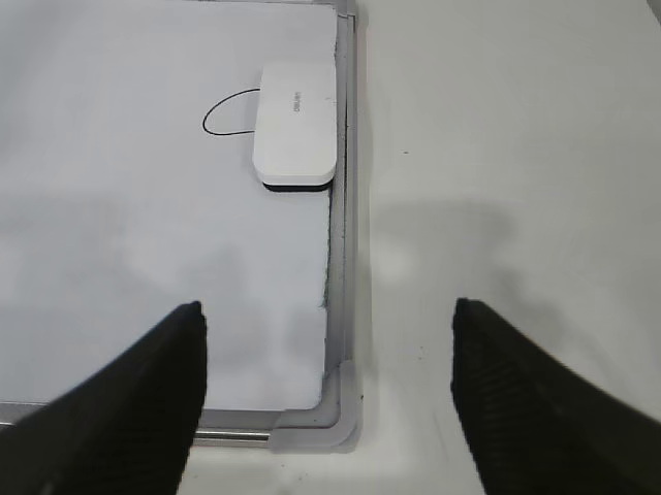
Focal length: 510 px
what is distance of the eraser at pixel (296, 124) to the camera
No need to be exact.
391 mm or so.

Can you estimate how far the eraser at pixel (296, 124) is from the surface at (545, 425)? No need to be exact.
The distance is about 338 mm.

Which object has the greater depth, the surface at (481, 262) or the surface at (97, 34)?
The surface at (97, 34), it's more distant.

Which of these two is further from the camera: the surface at (545, 425), the surface at (129, 229)?
The surface at (129, 229) is further away.

Between the surface at (152, 87) and the surface at (80, 471), which is at greater depth?
It would be the surface at (152, 87).

Estimate depth: the surface at (268, 244). No need to be exact.
About 354 mm from the camera.

